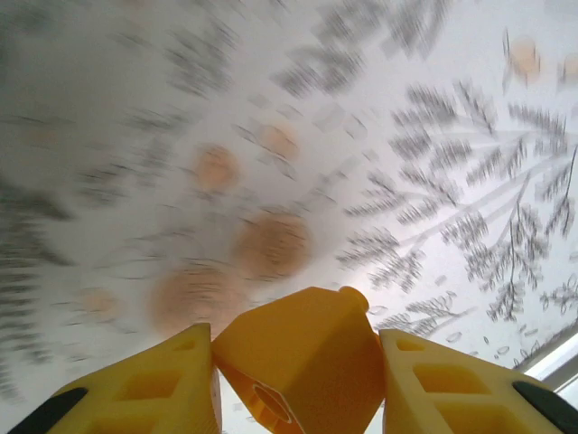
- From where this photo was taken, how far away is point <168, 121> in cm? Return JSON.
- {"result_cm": 13.3}
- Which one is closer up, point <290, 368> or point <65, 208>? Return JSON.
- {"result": "point <290, 368>"}
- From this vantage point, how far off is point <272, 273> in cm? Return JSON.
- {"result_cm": 14.4}
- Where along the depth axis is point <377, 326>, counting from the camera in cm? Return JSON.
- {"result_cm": 14.9}
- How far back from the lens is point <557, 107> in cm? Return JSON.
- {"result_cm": 13.6}
